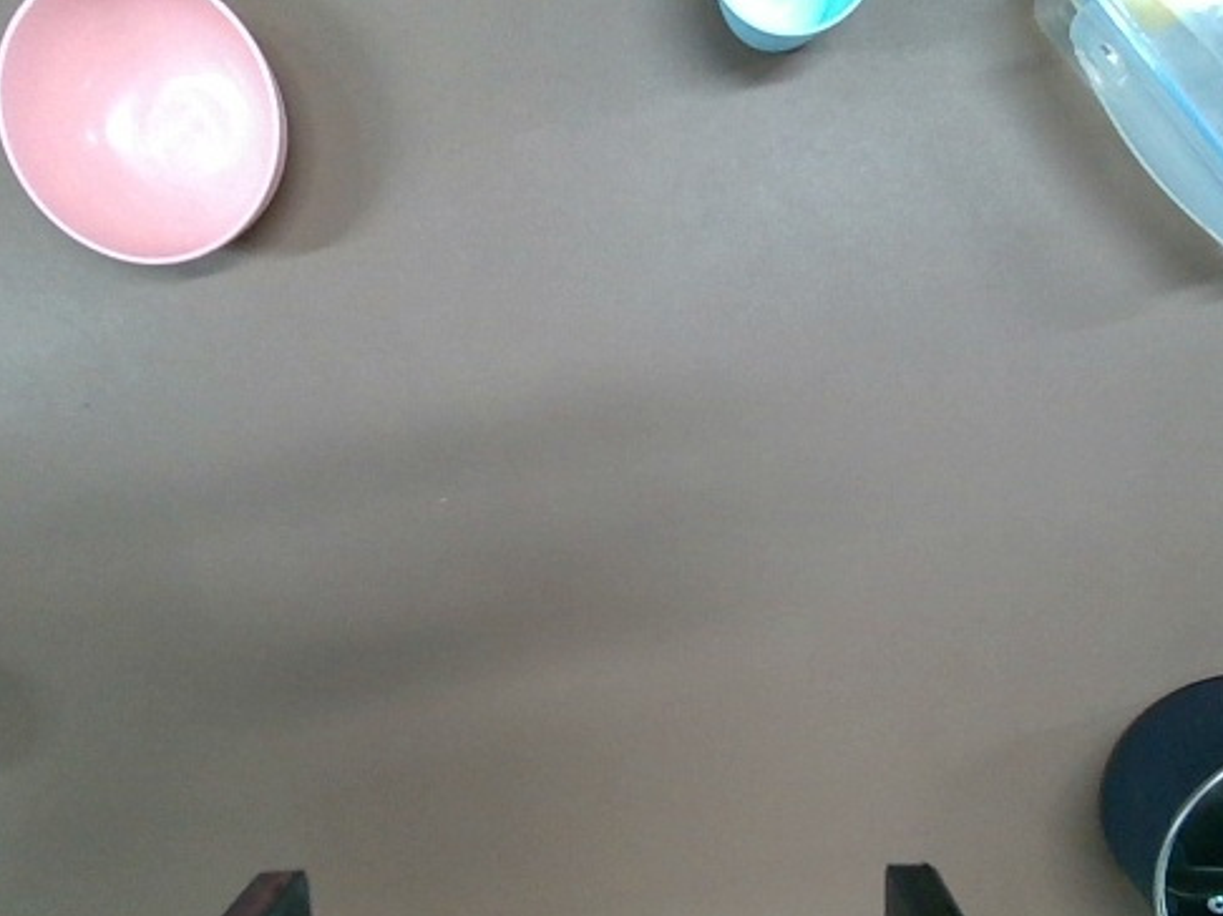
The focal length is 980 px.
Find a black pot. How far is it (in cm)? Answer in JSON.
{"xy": [1166, 786], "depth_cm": 52.7}
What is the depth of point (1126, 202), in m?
0.508
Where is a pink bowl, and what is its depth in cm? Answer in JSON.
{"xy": [142, 106], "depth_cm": 49.3}
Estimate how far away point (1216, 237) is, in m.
0.468
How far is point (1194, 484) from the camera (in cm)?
54.6
